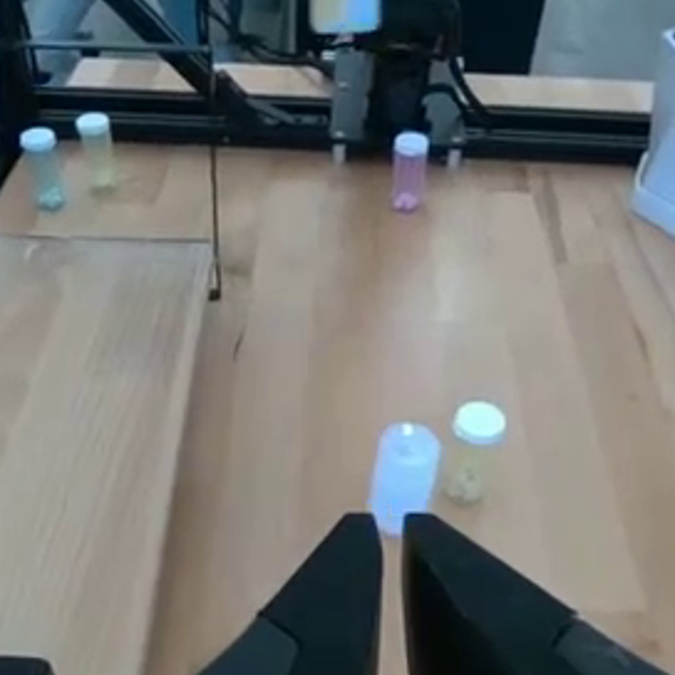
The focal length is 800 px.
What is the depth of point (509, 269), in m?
0.641
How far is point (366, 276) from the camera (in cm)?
62.8
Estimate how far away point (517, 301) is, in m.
0.612
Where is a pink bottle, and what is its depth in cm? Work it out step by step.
Position in the image: (410, 155)
Endpoints: (410, 132), (410, 212)
Apparent span = 212 - 132 = 80 px
Physical span ≈ 6.5 cm
Distance = focal length × physical span / apparent span = 800 × 6.5 / 80 = 65.0 cm
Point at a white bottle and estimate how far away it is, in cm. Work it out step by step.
Position in the image: (410, 445)
Endpoints: (372, 474), (433, 486)
Apparent span = √((433 - 372)² + (486 - 474)²) = 62 px
Physical span ≈ 3.3 cm
Distance = focal length × physical span / apparent span = 800 × 3.3 / 62 = 42.6 cm
